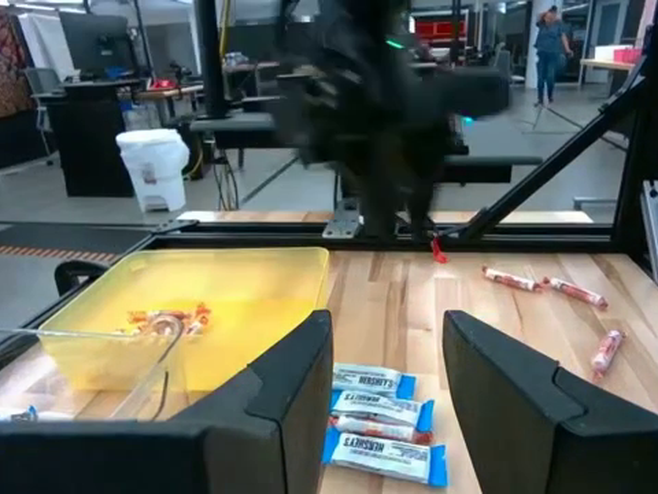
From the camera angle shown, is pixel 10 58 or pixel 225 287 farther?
pixel 10 58

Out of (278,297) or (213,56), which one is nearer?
(278,297)

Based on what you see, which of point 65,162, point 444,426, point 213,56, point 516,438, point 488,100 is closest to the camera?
point 516,438

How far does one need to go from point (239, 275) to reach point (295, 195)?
3019 millimetres

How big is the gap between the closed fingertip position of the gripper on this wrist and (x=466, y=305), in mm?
437

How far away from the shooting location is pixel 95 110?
12.713ft

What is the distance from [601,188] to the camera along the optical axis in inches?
122.45

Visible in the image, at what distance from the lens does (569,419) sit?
0.06 metres

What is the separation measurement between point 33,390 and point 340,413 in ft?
1.00

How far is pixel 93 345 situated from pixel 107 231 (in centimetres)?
327.3

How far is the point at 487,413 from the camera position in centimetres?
7.9

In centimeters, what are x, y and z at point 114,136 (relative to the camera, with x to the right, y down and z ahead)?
(-185.8, -95.9, 393.2)

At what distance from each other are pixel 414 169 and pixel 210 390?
10.85 inches

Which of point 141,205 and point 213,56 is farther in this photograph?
point 141,205

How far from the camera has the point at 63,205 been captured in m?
4.03

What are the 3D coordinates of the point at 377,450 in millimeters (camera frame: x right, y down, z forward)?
(36, 151, 327)

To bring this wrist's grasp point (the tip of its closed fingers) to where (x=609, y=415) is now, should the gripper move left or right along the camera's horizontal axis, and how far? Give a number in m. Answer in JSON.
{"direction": "right", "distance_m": 0.022}

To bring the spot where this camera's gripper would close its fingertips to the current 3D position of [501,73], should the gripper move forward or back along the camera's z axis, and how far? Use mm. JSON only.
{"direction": "forward", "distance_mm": 150}

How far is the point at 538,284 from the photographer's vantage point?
1.764 ft

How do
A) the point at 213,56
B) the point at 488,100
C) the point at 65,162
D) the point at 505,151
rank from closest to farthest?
the point at 488,100 < the point at 505,151 < the point at 213,56 < the point at 65,162

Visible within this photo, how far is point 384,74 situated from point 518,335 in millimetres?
313

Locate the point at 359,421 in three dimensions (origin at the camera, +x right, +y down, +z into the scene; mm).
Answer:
(25, 140, 354)

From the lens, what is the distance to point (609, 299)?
50.6cm

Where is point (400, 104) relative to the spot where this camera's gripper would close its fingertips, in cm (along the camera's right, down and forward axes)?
(2.8, -10.5, 15.6)

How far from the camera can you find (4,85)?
4816 millimetres

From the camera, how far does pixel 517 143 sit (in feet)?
3.30

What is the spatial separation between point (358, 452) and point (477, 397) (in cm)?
27.4
